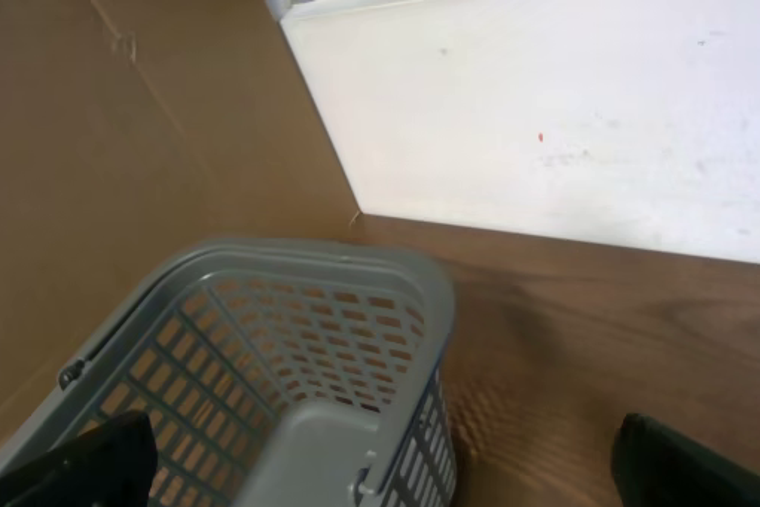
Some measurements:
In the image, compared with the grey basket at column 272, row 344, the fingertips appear lower.
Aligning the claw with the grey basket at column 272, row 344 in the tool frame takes 11.5 centimeters to the left and 23.1 centimeters down.
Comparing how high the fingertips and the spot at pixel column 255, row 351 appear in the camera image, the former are lower.
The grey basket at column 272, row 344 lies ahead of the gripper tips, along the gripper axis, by 36.1 centimeters.
